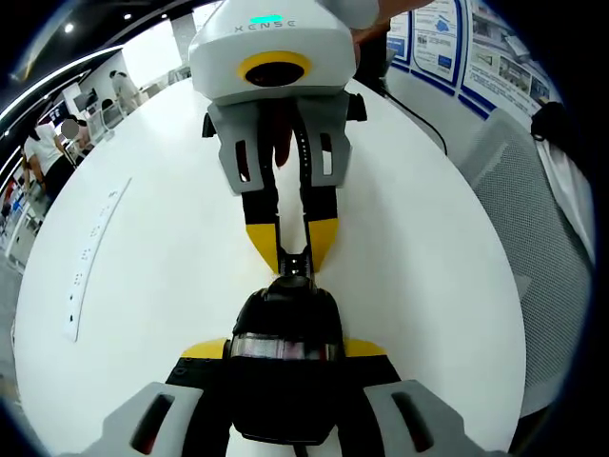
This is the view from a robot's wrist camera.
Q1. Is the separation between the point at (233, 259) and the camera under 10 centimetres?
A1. No

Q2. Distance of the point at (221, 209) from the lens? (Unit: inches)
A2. 8.1

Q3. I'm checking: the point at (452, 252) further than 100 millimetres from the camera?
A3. Yes

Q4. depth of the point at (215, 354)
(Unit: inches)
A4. 3.2

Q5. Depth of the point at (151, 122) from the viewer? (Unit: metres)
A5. 0.456

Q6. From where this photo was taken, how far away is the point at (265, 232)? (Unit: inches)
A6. 5.4

